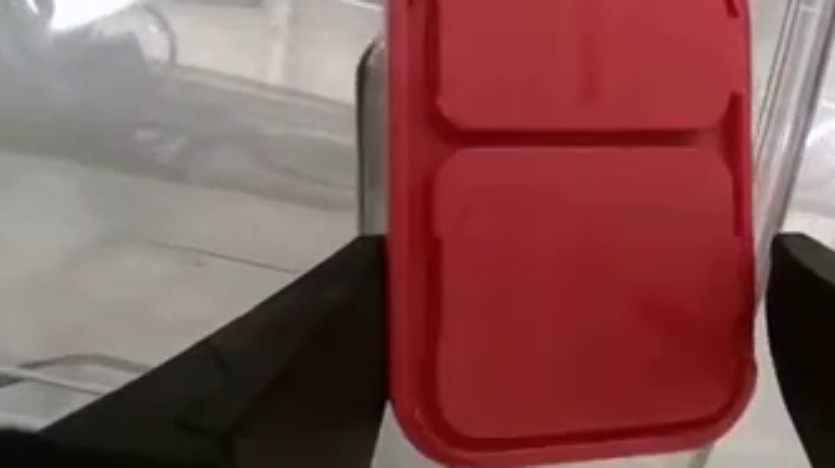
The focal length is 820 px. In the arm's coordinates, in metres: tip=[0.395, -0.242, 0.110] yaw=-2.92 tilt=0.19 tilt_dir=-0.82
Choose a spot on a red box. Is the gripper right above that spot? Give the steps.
Red box: pixel (572, 189)
Where the gripper would land: (583, 266)
Gap right in the picture ≈ -0.001 m
Gap up in the picture ≈ 0.013 m
Picture right, in the arm's axes = (cos(yaw), sin(yaw)) = (cos(-2.92), sin(-2.92)) = (-0.976, -0.220)
Picture up, in the arm's axes = (-sin(yaw), cos(yaw)) = (0.220, -0.976)
Move = gap right × picture right + gap up × picture up = -0.001 × (-0.976, -0.220) + 0.013 × (0.220, -0.976) = (0.004, -0.012) m
New position = tip + move = (0.395, -0.242) + (0.004, -0.012) = (0.399, -0.254) m
Length of the move = √(0.004² + (-0.012)²) = 0.013 m
Lined up (within 0.02 m)? 0.013 < 0.02, so yes
